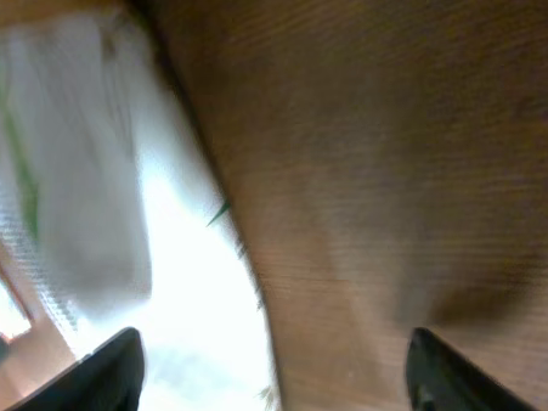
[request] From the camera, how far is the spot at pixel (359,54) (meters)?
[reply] Roughly 0.078 meters
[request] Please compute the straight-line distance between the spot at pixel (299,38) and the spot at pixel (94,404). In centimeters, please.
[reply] Roughly 8.3 centimeters
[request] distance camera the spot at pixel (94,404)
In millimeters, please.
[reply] Roughly 72 millimeters
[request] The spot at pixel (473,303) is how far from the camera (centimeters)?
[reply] Roughly 9.0 centimeters
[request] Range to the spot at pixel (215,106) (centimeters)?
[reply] Roughly 10.6 centimeters
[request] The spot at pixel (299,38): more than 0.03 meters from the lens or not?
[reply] Yes
